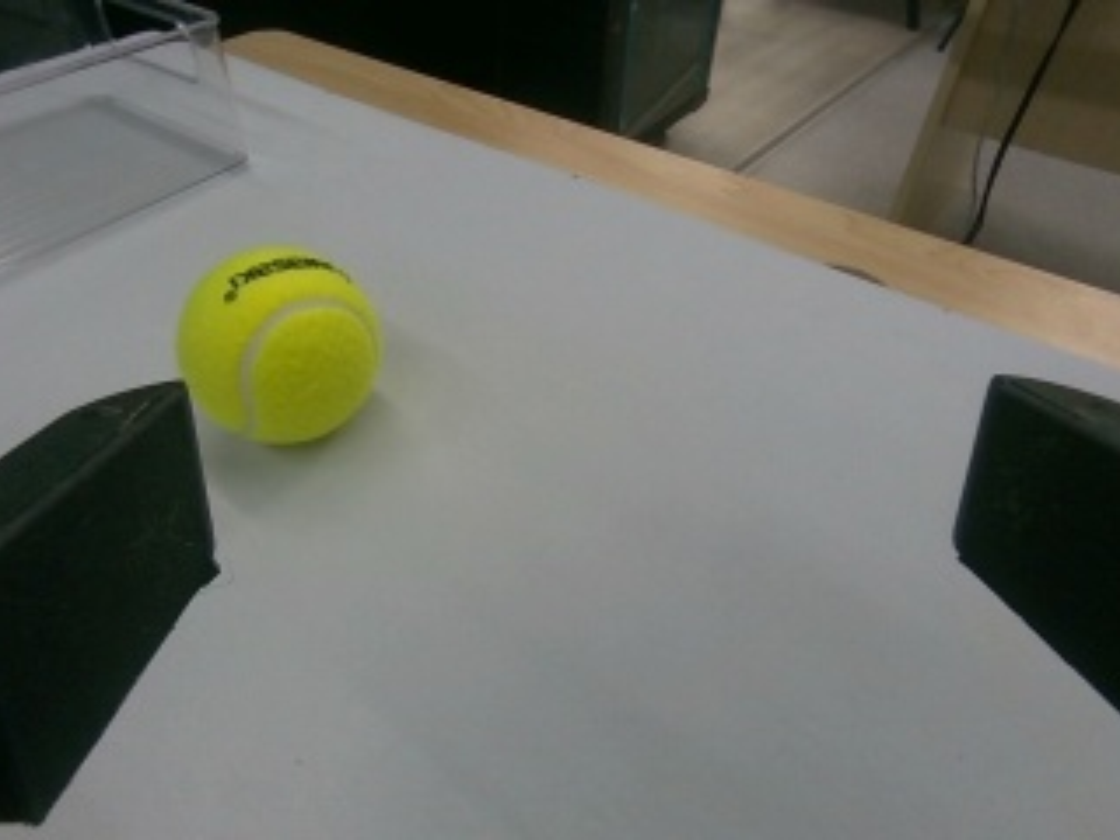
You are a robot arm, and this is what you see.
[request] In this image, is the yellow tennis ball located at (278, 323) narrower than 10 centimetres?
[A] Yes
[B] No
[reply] A
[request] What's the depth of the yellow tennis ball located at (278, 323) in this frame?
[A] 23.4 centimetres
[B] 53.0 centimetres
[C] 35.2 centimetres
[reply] A
